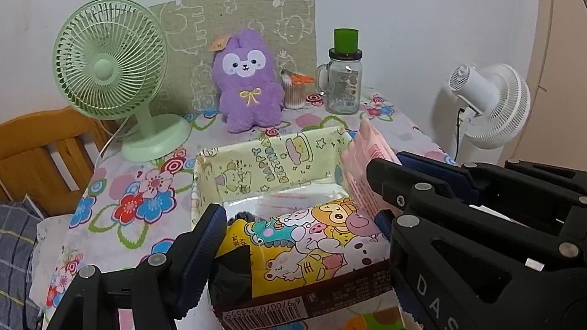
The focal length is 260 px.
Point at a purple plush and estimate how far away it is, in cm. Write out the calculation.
Location: (243, 70)
Edges: (218, 87), (274, 74)
Size in pixels = √((274 − 218)² + (87 − 74)²) = 57 px
Actual size ≈ 12.3 cm
Depth = focal length × actual size / size in pixels = 260 × 12.3 / 57 = 56.1 cm
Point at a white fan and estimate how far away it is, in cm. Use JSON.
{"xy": [498, 94], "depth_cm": 61.6}
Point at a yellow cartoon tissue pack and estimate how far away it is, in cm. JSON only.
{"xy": [320, 259], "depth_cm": 8.9}
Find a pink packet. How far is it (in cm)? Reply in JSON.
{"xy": [369, 144], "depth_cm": 15.0}
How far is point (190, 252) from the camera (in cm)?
7.5
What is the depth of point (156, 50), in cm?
35.7
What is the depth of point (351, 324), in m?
0.200
